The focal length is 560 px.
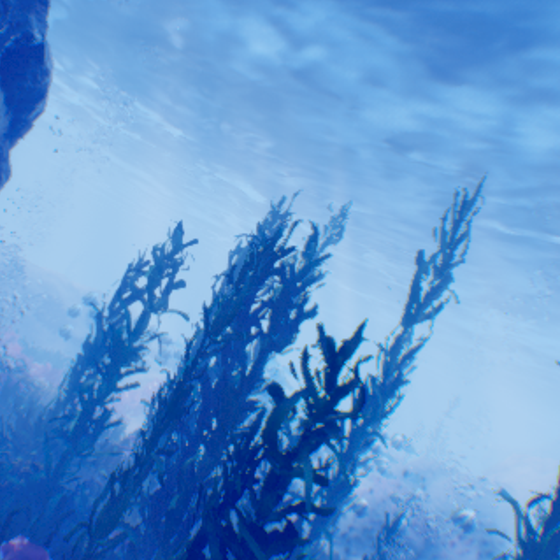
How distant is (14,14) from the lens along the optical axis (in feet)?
24.9

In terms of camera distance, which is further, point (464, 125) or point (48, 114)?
point (48, 114)

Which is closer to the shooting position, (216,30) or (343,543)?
(216,30)

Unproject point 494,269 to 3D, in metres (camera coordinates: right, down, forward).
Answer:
(9.25, -0.65, 27.18)

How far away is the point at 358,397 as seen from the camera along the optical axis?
19.7 feet

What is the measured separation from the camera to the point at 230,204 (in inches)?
1606

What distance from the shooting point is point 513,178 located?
17.7 metres

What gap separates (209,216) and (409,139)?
3426 centimetres

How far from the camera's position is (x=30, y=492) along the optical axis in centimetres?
903

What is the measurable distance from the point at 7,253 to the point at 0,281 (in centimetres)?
179

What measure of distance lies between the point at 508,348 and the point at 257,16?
35227mm

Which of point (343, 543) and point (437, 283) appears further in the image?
point (343, 543)

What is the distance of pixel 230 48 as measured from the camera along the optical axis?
676 inches

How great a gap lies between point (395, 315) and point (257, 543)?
49.1 meters

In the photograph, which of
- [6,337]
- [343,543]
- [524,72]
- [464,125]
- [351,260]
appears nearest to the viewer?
[524,72]

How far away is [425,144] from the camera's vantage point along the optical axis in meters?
18.0

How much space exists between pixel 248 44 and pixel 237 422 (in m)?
12.3

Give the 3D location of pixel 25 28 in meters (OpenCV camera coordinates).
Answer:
(-3.92, -3.88, 7.84)

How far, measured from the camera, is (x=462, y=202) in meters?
9.04

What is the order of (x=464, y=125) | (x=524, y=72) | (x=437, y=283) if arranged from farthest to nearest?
(x=464, y=125), (x=524, y=72), (x=437, y=283)

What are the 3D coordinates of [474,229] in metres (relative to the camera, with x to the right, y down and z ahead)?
(7.29, -2.11, 23.27)

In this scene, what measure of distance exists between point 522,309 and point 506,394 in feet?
141

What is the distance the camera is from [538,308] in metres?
30.0
